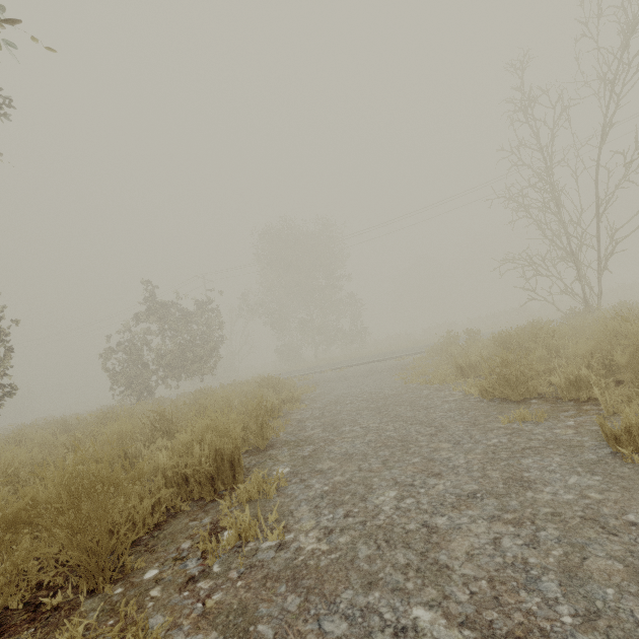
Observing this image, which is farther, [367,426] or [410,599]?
[367,426]

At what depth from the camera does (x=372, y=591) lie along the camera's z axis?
53.9 inches

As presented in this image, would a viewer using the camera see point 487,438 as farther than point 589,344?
No

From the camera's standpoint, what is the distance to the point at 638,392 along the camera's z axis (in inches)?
123

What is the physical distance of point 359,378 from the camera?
10992mm

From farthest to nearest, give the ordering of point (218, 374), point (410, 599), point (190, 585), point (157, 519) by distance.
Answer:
point (218, 374) → point (157, 519) → point (190, 585) → point (410, 599)

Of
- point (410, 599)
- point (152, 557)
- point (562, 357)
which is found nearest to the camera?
point (410, 599)

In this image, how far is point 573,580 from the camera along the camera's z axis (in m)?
1.22

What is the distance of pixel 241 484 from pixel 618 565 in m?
2.52

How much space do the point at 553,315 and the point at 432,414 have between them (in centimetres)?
2221

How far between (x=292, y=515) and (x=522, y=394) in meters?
3.31

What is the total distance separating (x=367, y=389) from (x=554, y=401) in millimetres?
4494

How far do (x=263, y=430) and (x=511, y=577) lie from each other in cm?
329

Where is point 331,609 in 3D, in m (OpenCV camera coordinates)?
(0.05, 1.19, 1.32)

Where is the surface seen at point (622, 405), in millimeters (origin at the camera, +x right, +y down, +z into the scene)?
(2679, 762, 2871)

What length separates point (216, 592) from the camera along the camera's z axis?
157cm

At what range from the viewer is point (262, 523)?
2.10 metres

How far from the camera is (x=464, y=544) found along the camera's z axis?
61.0 inches

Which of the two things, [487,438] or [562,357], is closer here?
[487,438]

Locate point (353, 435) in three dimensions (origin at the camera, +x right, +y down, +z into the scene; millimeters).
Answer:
(410, 1411, 3926)

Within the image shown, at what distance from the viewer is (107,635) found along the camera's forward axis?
1.32 meters

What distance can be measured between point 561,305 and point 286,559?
3352cm
